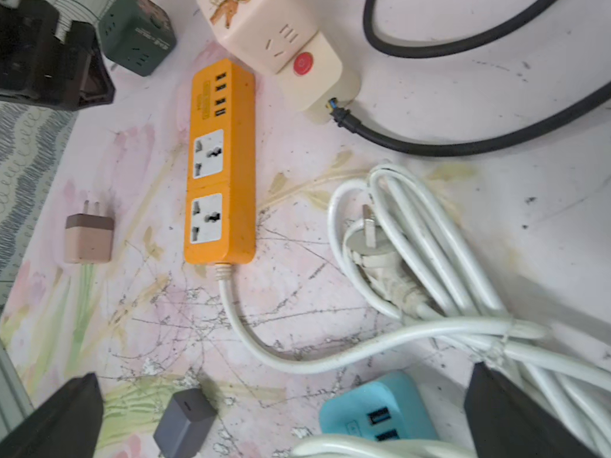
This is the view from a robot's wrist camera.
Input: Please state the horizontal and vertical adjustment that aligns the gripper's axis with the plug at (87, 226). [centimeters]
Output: You'd move 19.8 centimeters left and 13.9 centimeters down.
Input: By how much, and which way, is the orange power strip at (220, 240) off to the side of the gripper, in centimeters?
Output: Approximately 4.5 centimeters left.
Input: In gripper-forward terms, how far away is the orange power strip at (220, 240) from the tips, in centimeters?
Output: 17.8 centimeters ahead.
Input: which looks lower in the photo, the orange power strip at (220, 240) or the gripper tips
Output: The gripper tips are lower in the photo.
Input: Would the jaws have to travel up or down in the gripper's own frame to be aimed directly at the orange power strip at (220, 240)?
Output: You'd move down.
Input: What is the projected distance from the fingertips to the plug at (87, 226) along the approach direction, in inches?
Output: 10.7 inches from the fingertips.
